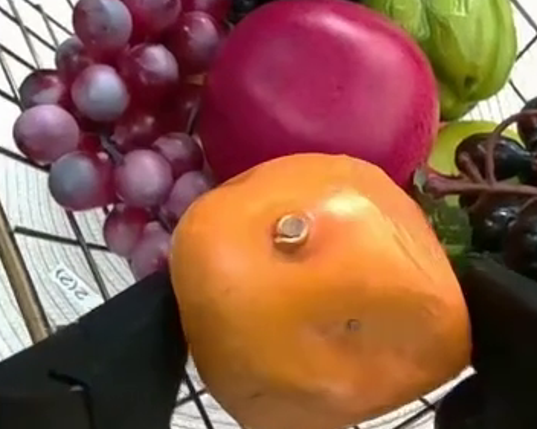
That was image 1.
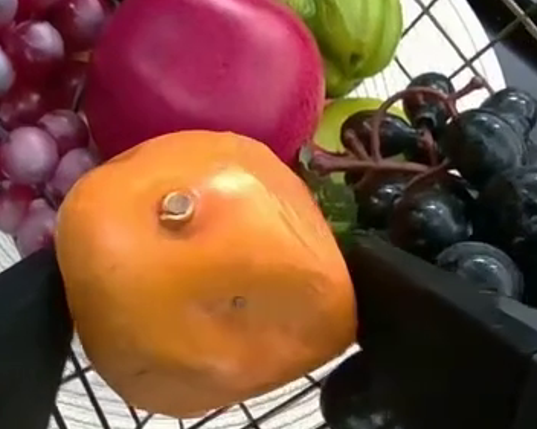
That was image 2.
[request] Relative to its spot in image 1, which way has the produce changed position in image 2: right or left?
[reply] left
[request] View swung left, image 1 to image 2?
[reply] no
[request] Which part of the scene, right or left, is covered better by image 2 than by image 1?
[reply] right
